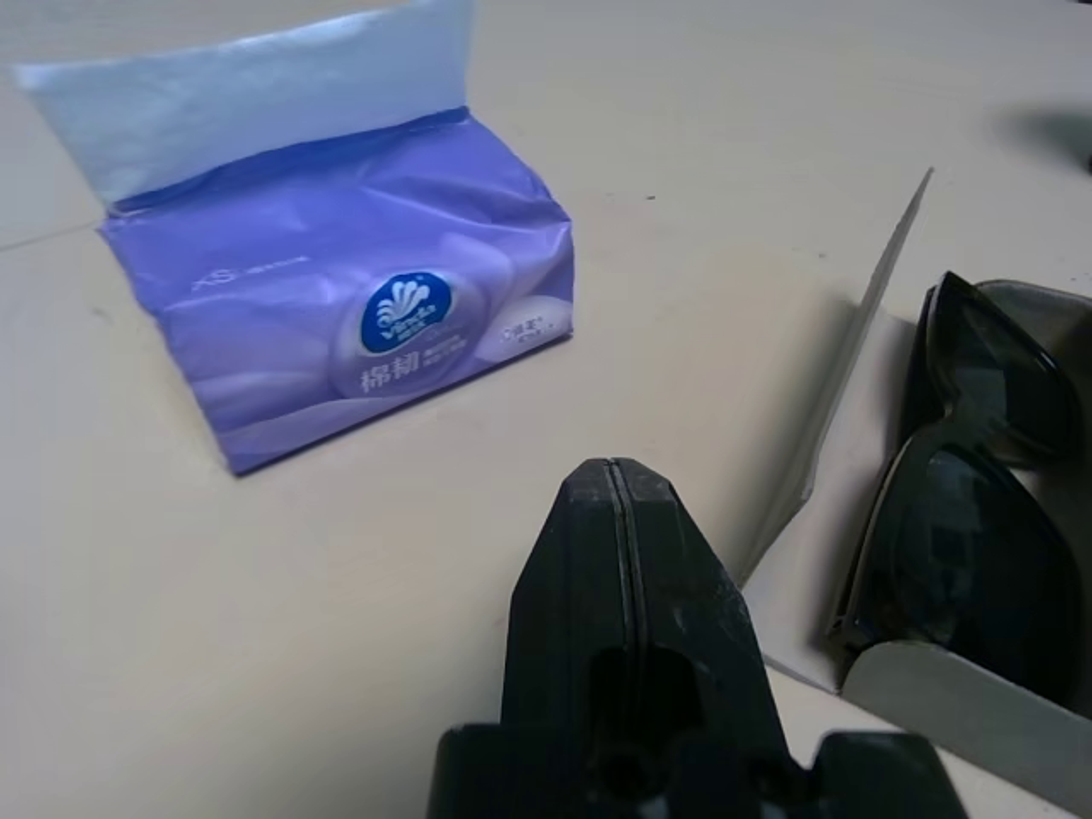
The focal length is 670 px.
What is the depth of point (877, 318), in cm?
23.7
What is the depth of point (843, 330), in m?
0.234
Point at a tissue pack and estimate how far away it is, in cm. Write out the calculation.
Position in the image: (342, 323)
Edges: (246, 39), (402, 404)
Size in pixels = √((402 - 246)² + (404 - 39)²) = 397 px
True size ≈ 10.1 cm
Depth = focal length · true size / size in pixels = 670 · 10.1 / 397 = 17.0 cm
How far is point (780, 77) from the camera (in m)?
0.423
